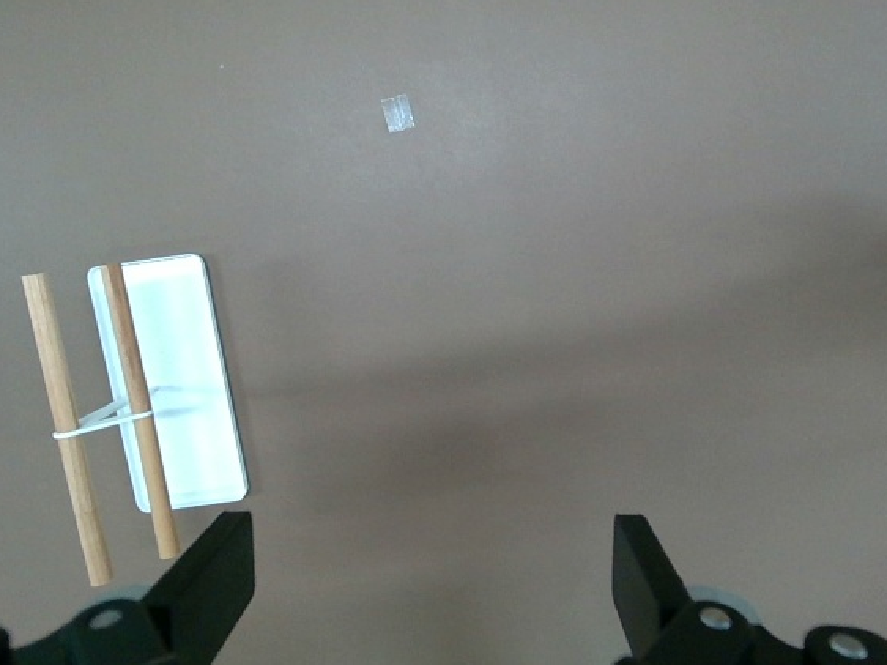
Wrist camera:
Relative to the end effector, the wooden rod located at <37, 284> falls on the left.
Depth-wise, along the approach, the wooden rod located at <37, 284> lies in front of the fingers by 273 millimetres.
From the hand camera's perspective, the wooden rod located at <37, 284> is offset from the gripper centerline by 46 millimetres up.
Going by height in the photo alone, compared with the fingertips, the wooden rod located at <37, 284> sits higher.
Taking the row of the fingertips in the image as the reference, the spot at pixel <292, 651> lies below it.
